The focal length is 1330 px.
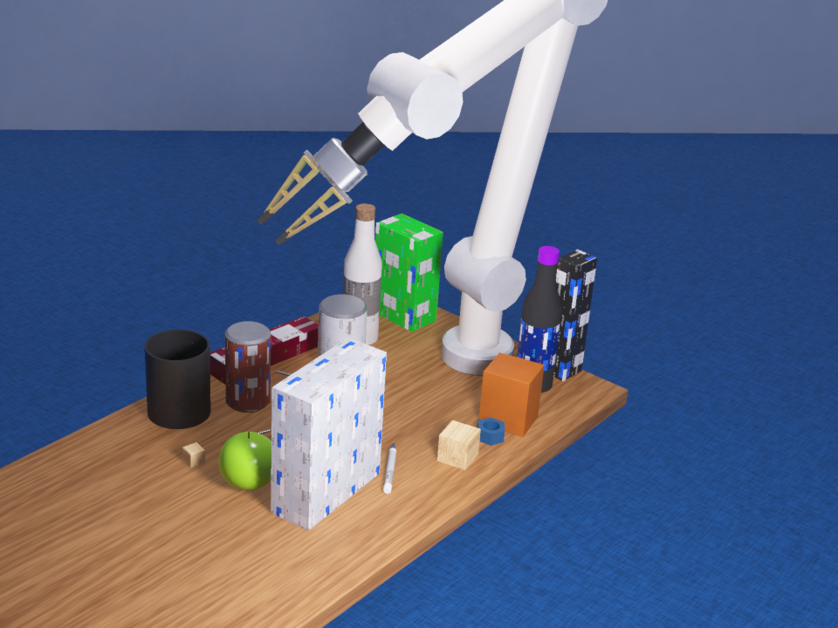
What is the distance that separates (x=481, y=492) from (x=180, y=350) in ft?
1.616

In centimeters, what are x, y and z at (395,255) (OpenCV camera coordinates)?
(-3.8, -9.5, 217.1)

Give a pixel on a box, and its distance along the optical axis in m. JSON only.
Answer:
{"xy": [408, 270], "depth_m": 2.161}

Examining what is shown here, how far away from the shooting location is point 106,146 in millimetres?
4672

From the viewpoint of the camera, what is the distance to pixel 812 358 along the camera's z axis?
3638mm

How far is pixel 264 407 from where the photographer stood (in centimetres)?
196.8

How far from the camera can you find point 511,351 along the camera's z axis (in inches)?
82.97

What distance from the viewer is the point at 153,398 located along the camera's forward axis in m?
1.901

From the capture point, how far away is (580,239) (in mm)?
4228

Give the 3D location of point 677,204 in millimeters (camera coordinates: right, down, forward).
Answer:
(879, -372, 4523)

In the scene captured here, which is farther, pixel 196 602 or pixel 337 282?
pixel 337 282

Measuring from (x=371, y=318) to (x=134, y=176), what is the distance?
2.517 meters

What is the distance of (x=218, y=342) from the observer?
3.522 metres

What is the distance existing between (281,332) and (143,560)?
54.1 cm

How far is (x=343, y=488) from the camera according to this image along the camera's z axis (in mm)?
1770

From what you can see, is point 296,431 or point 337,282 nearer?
point 296,431

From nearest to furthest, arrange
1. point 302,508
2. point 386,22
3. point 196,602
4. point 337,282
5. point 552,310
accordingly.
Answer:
point 196,602 < point 302,508 < point 552,310 < point 337,282 < point 386,22

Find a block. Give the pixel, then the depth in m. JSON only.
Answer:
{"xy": [194, 454], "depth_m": 1.825}

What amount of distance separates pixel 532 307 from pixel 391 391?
0.251 meters
